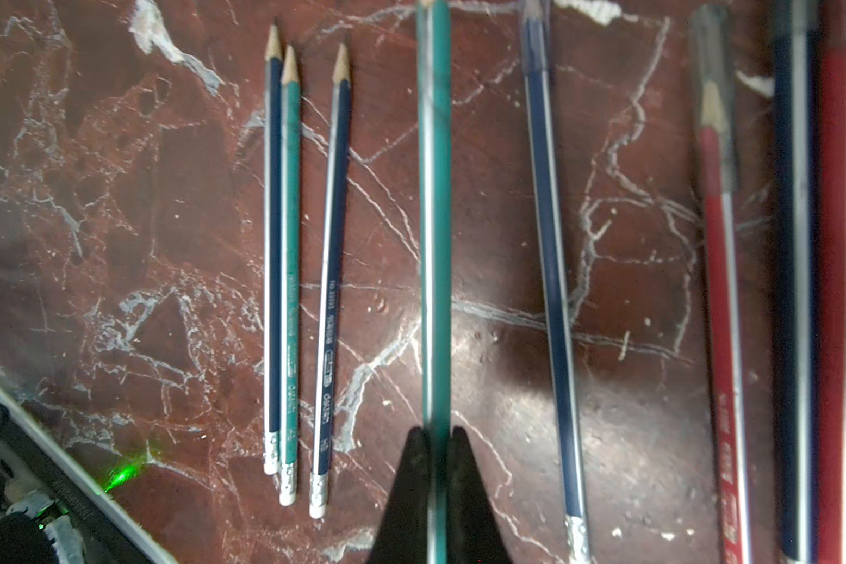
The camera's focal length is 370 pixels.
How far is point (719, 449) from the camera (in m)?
0.109
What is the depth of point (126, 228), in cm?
19.5
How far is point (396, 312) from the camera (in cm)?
14.5
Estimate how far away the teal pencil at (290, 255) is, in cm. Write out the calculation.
Physical span ≈ 18.5 cm
Edge pixels: (290, 45), (290, 504)
Span in the image = 504 - 45 = 459 px
Depth = focal length × physical span / span in the image = 370 × 18.5 / 459 = 14.9 cm
